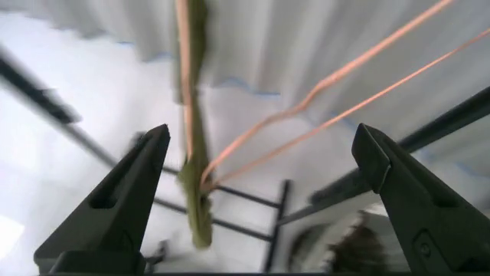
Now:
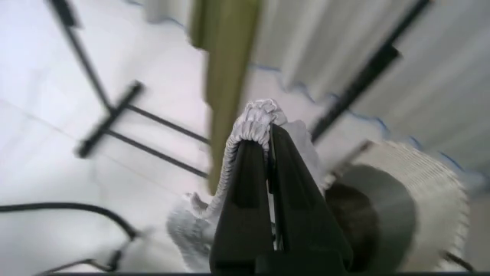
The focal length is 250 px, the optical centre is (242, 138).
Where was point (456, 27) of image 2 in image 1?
[460, 61]
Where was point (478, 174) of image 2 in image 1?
out of view
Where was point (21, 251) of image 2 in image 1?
out of view
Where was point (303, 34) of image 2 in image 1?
[301, 70]
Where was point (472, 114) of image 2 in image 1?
[485, 136]
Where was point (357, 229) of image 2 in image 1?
[369, 261]
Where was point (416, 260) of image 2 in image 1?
out of view
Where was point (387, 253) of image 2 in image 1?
out of view
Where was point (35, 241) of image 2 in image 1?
out of view
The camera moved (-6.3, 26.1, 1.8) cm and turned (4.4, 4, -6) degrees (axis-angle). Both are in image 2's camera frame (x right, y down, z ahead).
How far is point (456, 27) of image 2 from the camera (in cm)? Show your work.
In image 1: (460, 61)
Lens distortion: too large to triangulate
Estimated depth: about 81.9 cm
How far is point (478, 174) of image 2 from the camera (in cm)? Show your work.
In image 1: out of view, so can't triangulate
Estimated depth: about 125.2 cm
